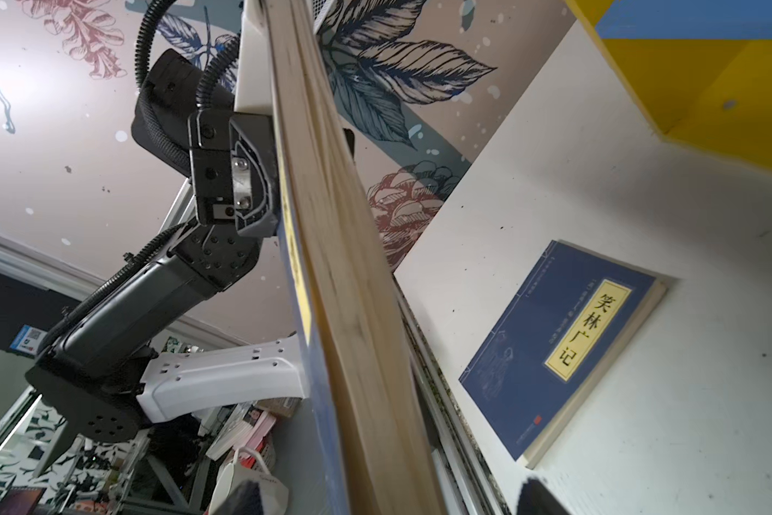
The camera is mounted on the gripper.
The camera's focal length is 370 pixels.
Okay, and how long is the book near (x=575, y=313)?
18.6 cm

What is the distance between the camera and the blue board near (x=677, y=1)?
23.5 cm

i need the depth for the book near (x=575, y=313)
34.7 cm

how far is it the book near (x=575, y=313) to the blue board near (x=677, y=1)
22.4 cm

